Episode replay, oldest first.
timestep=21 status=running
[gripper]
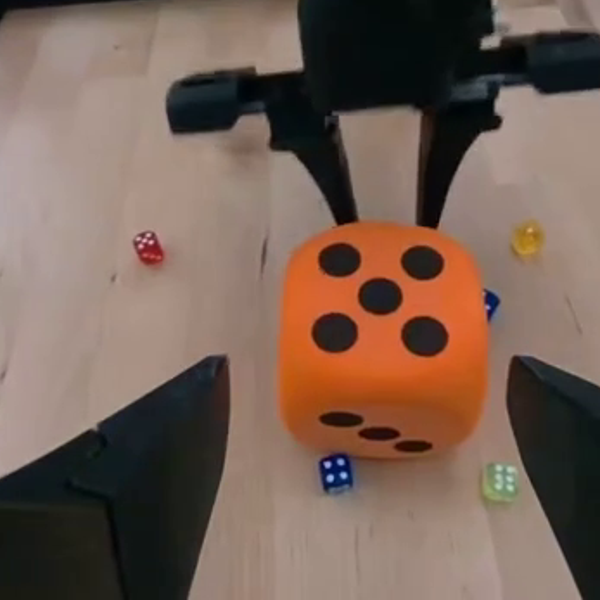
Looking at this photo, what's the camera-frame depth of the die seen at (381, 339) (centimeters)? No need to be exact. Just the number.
20
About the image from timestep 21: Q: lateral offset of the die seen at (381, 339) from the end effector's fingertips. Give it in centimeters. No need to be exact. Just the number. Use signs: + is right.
+1
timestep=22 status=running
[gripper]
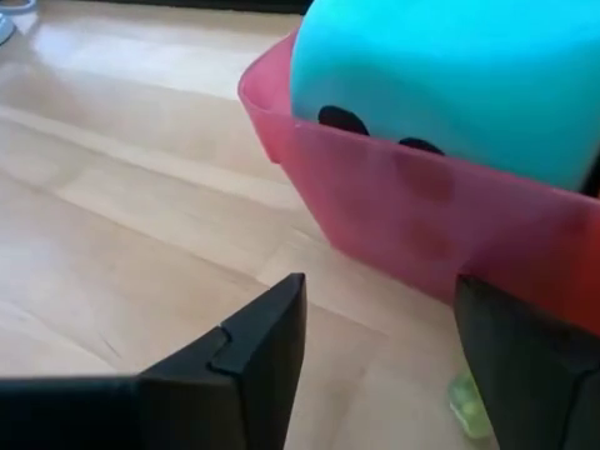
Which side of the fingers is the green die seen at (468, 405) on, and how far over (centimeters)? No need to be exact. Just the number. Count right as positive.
+2
